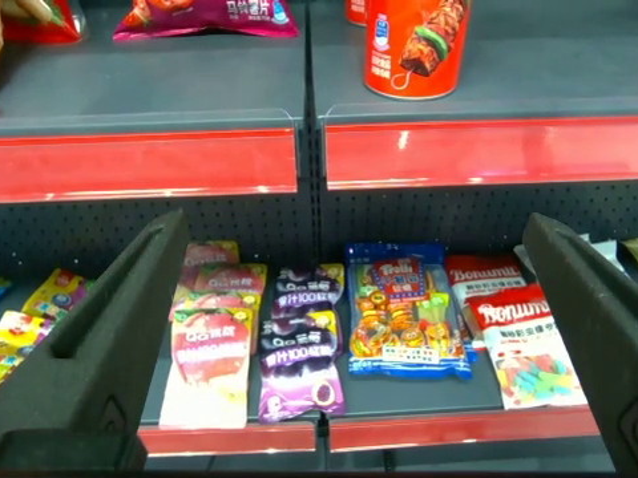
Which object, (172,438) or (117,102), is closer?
(117,102)

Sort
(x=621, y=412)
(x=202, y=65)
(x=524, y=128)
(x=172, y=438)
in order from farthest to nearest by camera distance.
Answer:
(x=172, y=438) > (x=202, y=65) > (x=524, y=128) > (x=621, y=412)

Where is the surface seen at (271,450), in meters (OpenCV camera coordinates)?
(-0.062, 0.279, 0.562)

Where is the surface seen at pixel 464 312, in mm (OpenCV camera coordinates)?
(219, 111, 642)

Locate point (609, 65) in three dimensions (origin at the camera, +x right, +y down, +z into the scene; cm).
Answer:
(23.2, -13.8, 33.8)

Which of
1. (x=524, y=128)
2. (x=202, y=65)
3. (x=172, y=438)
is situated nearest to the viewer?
(x=524, y=128)

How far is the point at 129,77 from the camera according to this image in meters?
0.34

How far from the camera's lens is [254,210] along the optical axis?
28.02 inches

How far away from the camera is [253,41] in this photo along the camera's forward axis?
40.4 centimetres

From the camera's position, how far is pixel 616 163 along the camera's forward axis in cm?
27.5

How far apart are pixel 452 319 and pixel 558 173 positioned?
0.39 meters

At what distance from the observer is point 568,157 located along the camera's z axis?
0.896 feet

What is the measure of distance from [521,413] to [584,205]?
39.1 cm

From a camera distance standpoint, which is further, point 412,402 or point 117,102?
point 412,402

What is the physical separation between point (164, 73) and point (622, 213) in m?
0.78

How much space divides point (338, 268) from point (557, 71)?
1.490 feet

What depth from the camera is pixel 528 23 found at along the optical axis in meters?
0.43

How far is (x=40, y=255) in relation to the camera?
0.79 metres

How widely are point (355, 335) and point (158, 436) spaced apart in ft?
0.96

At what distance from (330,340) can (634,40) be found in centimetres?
48.8

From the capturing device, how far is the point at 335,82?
0.32m

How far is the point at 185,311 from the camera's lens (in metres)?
0.65

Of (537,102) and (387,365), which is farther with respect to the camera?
(387,365)
